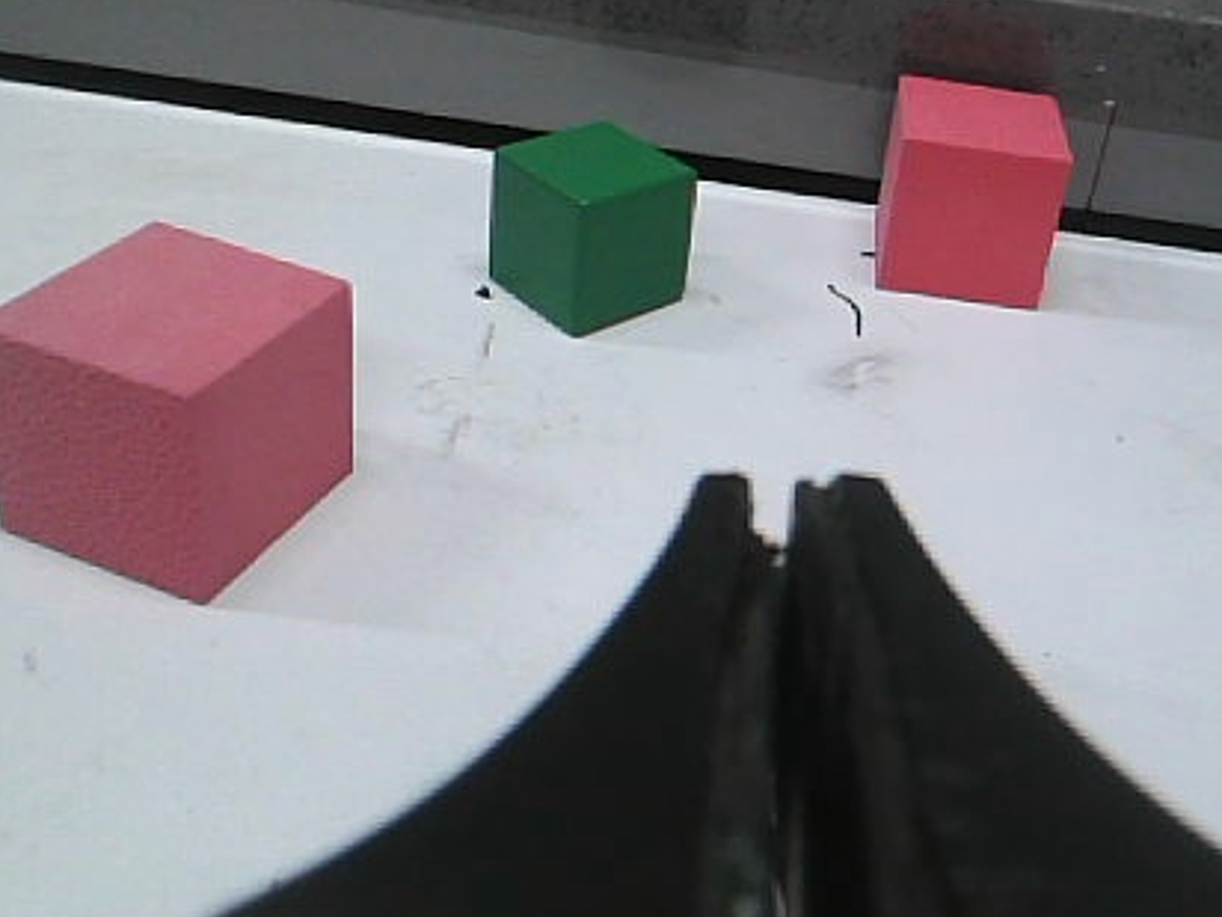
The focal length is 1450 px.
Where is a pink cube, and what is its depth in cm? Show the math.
Pixel: (167, 405)
Endpoints: (107, 564), (214, 240)
Size in the image = √((214 − 107)² + (564 − 240)²) = 341 px
Actual size ≈ 8.1 cm
Depth = focal length × actual size / size in the image = 1450 × 8.1 / 341 = 34.4 cm
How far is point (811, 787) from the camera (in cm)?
10.2
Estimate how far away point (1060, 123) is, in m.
0.528
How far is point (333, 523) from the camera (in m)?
0.375
